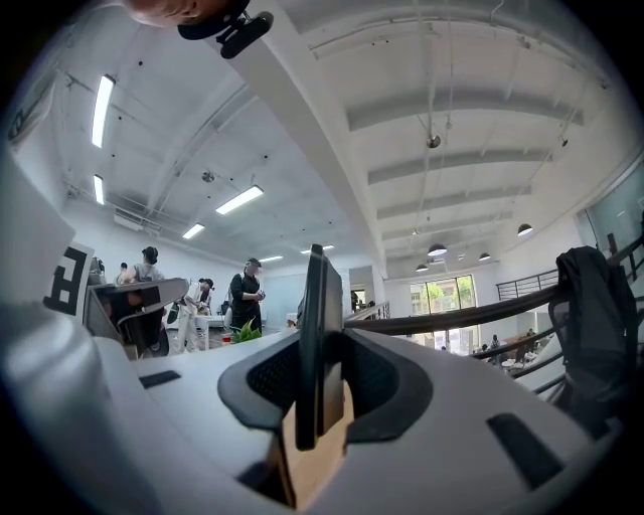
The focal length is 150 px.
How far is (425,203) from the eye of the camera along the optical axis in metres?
4.100

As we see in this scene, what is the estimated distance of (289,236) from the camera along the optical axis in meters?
6.349

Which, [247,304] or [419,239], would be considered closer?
[247,304]

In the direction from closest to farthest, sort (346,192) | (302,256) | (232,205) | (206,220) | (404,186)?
(346,192)
(232,205)
(404,186)
(206,220)
(302,256)

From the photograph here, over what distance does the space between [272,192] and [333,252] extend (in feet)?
12.807

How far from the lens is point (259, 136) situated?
84.79 inches

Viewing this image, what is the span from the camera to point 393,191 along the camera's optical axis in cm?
376.5

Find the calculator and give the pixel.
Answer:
(319, 333)

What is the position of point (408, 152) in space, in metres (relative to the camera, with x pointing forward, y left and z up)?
(2.621, -1.764, 2.178)

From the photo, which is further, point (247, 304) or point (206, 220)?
point (206, 220)

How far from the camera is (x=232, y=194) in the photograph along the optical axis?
355.2 cm

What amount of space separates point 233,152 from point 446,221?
7.024 metres

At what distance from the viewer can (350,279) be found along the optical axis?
21.473ft

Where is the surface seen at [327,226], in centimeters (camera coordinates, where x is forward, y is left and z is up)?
(559.8, -10.7, 105.5)

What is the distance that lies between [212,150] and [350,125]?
2.582m

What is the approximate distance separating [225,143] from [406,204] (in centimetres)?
491.0

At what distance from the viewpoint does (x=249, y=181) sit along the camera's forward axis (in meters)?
3.213

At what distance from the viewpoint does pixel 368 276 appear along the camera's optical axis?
6.326m
